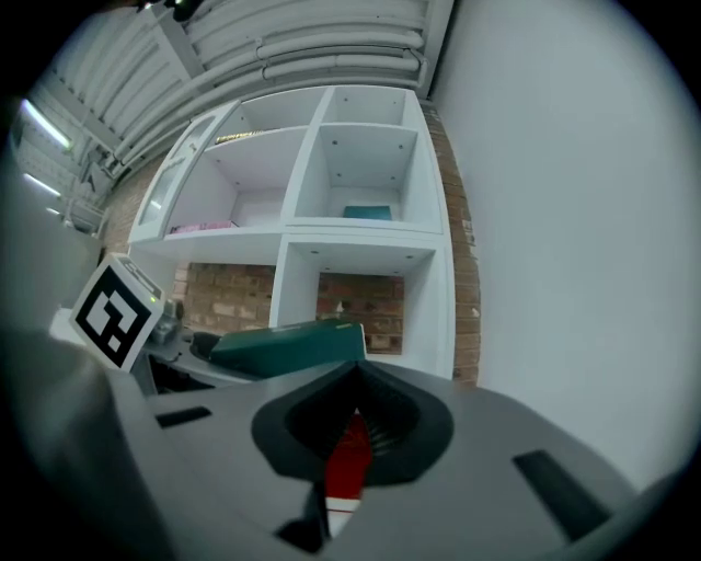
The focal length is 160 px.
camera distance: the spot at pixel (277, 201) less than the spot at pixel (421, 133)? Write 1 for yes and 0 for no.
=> 0
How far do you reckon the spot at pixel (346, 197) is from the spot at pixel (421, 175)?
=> 0.294 m
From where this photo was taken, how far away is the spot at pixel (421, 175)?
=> 0.336 m
